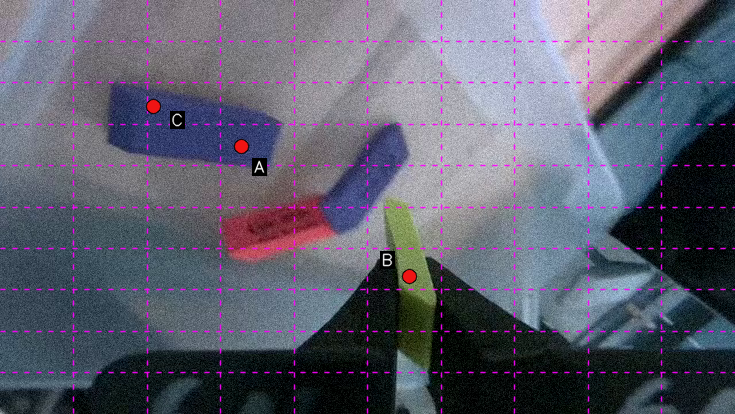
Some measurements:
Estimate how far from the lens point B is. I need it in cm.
8.9
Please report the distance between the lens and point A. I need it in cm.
12.5
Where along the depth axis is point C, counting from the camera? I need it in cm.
10.5
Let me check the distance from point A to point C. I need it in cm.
2.9
